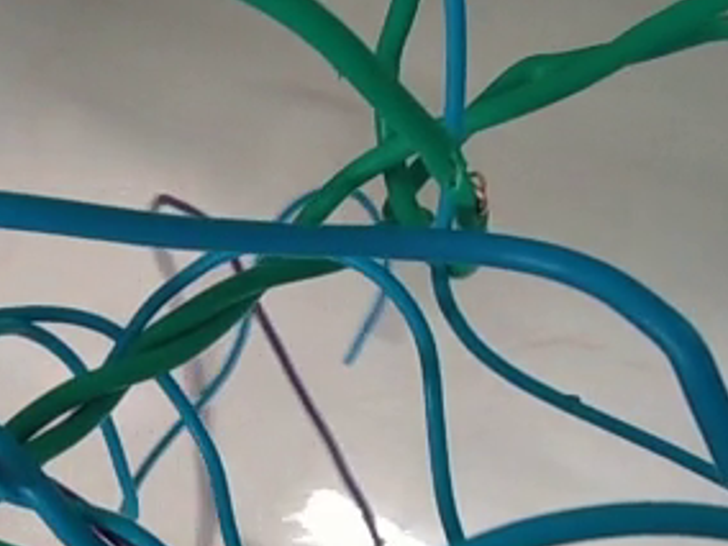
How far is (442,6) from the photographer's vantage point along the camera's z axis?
0.217 m

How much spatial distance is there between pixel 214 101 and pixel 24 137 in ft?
0.228

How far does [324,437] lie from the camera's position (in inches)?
8.82

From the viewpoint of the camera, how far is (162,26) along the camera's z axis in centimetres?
25.5

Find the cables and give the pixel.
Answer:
(173,329)

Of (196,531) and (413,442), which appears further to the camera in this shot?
(196,531)

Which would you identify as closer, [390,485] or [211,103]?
[390,485]

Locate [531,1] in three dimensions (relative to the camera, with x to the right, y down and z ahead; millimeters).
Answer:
(32, -52, 206)

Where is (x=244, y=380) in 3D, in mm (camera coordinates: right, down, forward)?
(-28, 25, 236)

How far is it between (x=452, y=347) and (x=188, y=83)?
0.096 m

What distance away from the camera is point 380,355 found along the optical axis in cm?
21.8

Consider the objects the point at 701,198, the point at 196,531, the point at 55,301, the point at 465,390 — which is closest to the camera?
the point at 701,198

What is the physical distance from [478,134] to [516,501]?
73 mm

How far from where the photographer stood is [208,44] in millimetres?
247

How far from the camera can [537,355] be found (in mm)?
201

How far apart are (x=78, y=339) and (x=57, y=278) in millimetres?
19

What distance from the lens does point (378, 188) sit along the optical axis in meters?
0.221

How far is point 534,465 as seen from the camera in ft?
0.655
